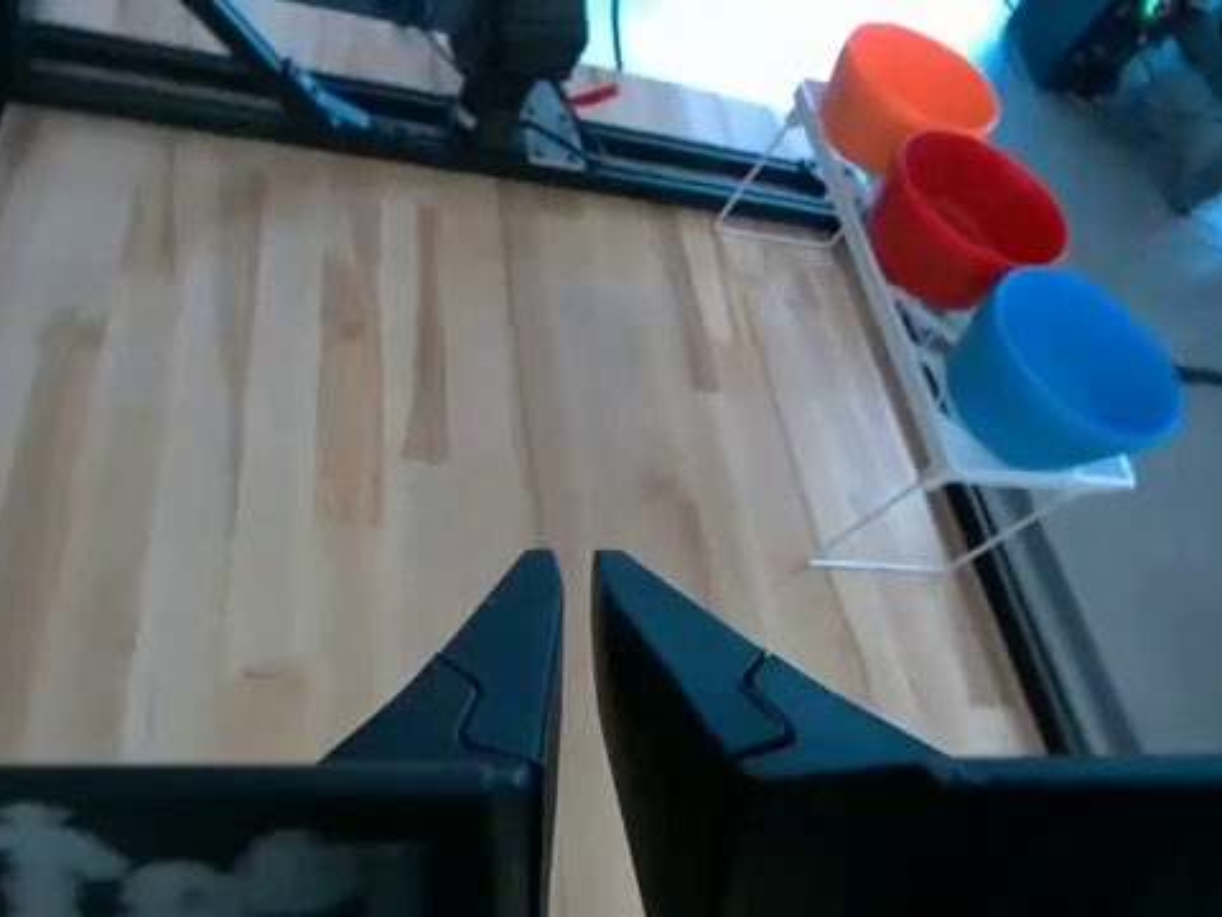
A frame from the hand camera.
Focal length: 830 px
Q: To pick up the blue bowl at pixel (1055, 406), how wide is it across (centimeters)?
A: 11.0 cm
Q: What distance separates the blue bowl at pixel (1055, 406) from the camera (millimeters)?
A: Roughly 430 mm.
